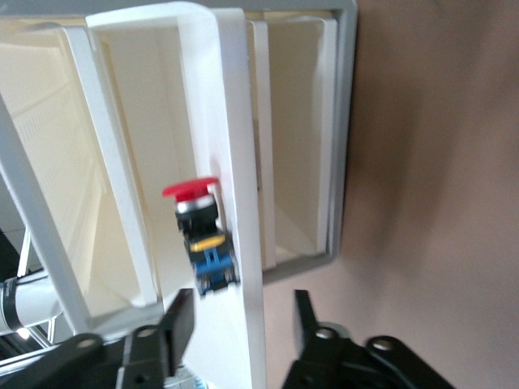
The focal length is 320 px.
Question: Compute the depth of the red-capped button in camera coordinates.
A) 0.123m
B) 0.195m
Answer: B

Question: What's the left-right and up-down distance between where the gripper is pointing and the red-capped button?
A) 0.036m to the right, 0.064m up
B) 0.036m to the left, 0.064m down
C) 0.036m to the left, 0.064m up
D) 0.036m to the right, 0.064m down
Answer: C

